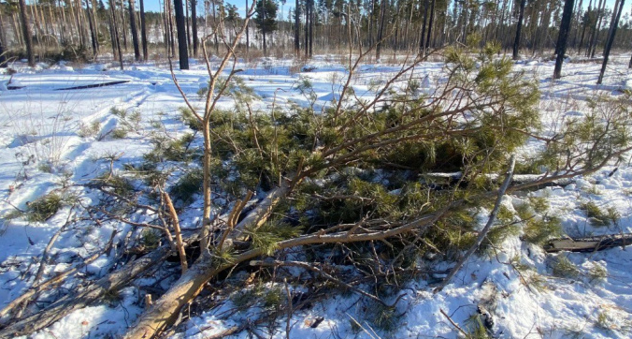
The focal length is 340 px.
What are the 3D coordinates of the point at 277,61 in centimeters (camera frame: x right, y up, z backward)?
(-166, 459, -1451)

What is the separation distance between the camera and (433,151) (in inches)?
108

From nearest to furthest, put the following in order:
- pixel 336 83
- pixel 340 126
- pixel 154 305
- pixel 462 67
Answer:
1. pixel 154 305
2. pixel 462 67
3. pixel 340 126
4. pixel 336 83

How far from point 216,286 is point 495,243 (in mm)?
1853

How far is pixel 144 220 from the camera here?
8.77ft

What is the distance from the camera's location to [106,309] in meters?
1.93

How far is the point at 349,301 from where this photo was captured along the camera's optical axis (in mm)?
2028

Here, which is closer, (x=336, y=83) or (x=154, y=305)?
(x=154, y=305)

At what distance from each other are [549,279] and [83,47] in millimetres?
20545

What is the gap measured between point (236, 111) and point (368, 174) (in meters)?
2.27

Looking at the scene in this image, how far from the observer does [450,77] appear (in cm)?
278

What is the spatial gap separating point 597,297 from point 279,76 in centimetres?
856

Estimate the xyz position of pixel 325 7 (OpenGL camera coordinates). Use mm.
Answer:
(1054, 17680, -37371)

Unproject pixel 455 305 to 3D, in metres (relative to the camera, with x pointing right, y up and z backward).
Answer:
(0.81, -0.79, -1.94)

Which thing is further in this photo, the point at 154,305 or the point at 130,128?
the point at 130,128

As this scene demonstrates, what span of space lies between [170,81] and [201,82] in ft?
2.27

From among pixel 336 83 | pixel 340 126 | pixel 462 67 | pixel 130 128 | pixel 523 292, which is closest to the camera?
pixel 523 292

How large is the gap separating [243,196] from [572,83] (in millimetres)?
10397

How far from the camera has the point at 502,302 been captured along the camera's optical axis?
197 centimetres

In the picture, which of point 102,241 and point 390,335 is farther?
point 102,241

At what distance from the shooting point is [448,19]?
29.0 m

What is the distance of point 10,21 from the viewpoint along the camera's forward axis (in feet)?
92.7

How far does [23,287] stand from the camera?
2.02 metres
